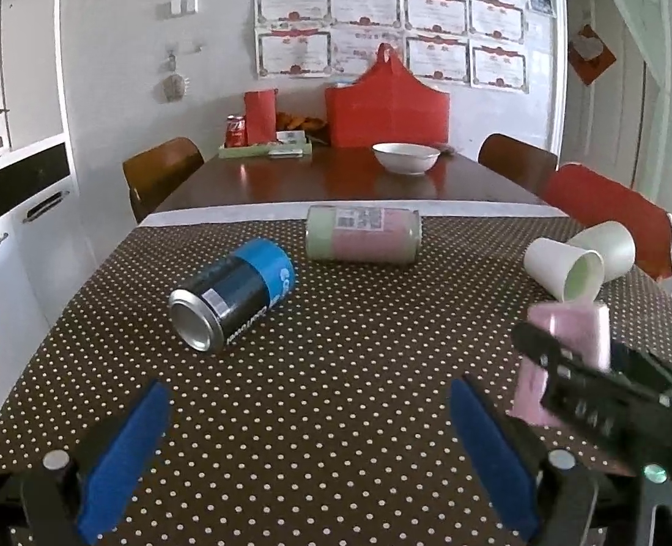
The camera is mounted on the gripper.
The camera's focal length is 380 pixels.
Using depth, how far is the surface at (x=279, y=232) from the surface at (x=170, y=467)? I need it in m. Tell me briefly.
approx 0.404 meters
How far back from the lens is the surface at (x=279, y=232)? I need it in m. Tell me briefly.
Approximately 0.565 meters.
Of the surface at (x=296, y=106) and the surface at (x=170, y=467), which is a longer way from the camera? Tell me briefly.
The surface at (x=296, y=106) lies farther out.
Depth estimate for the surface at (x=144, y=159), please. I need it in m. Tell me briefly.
That's 0.867 meters.
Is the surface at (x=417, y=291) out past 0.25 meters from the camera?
yes
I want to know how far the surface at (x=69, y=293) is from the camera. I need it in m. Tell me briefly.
Looks like 1.301 meters.
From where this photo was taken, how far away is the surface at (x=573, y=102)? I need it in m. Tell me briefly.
Depth: 2.026 meters.
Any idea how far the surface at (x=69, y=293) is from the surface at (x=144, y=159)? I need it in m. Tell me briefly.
Just about 0.853 meters.
